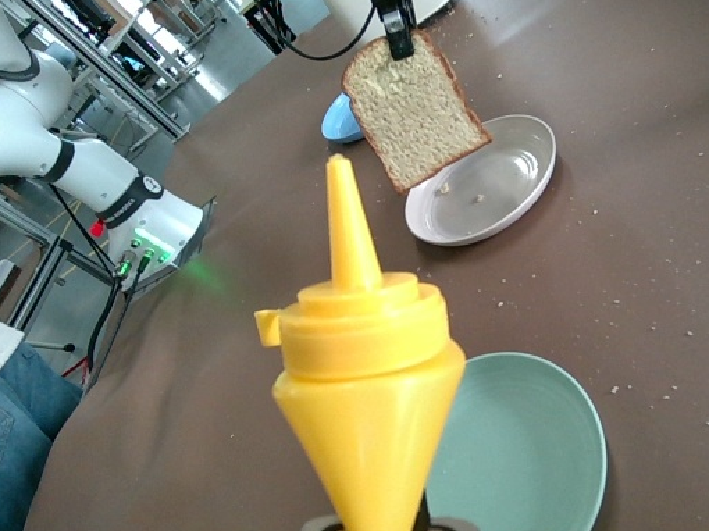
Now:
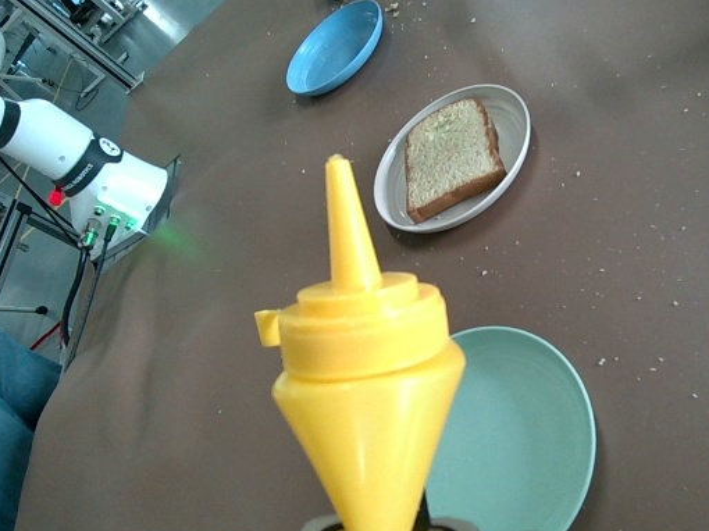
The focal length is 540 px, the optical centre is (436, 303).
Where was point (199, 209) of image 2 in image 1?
[229, 245]
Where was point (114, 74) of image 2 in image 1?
[164, 125]
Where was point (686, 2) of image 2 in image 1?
[701, 58]
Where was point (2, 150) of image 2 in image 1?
[56, 184]
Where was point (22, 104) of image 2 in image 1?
[77, 144]
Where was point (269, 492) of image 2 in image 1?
[273, 517]
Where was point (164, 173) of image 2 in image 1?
[200, 211]
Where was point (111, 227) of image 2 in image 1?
[145, 259]
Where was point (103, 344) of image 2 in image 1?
[125, 369]
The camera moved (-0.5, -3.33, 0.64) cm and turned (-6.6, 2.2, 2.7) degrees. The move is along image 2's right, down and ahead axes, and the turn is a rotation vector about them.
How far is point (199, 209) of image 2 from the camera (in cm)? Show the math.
In image 1: (229, 245)
Lens distortion: small
Corrected for the turn = (229, 245) rotated by (6.6, -2.2, -2.7) degrees = (197, 190)
Disparity in y = 190 − 209 = -19 px
Pixels from centre = 190 − 303 = -113 px
Depth = (focal length × move down − pixels from centre × move ahead) ÷ disparity = (540 × (-3.33) − (-113) × 0.64) ÷ (-19) = (-1798.2 − (-72.32)) ÷ (-19) = -1725.88 ÷ (-19) = 90.8 cm
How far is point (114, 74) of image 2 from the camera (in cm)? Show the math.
In image 1: (164, 125)
Lens distortion: small
Corrected for the turn = (164, 125) rotated by (6.6, -2.2, -2.7) degrees = (114, 63)
Disparity in y = 63 − 74 = -11 px
Pixels from centre = 63 − 303 = -240 px
Depth = (focal length × move down − pixels from centre × move ahead) ÷ disparity = (540 × (-3.33) − (-240) × 0.64) ÷ (-11) = (-1798.2 − (-153.6)) ÷ (-11) = -1644.6 ÷ (-11) = 149.5 cm
